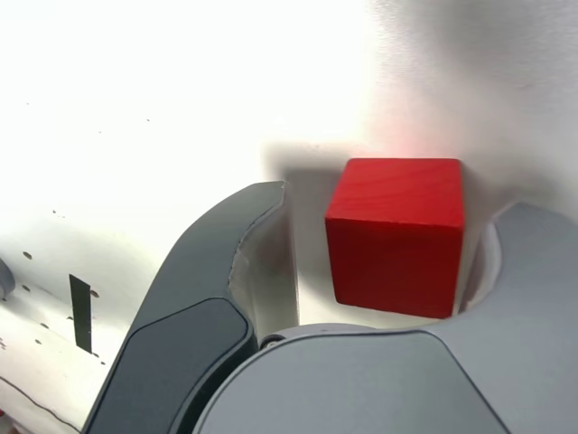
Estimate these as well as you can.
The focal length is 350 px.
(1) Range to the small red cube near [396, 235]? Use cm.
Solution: 10.3 cm
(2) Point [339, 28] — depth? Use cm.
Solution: 11.2 cm
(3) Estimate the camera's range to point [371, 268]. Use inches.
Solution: 4.4 in
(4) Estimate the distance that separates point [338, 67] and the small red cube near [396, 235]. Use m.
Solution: 0.060 m
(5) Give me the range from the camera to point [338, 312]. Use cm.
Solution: 19.6 cm
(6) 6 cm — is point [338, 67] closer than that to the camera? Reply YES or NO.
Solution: NO
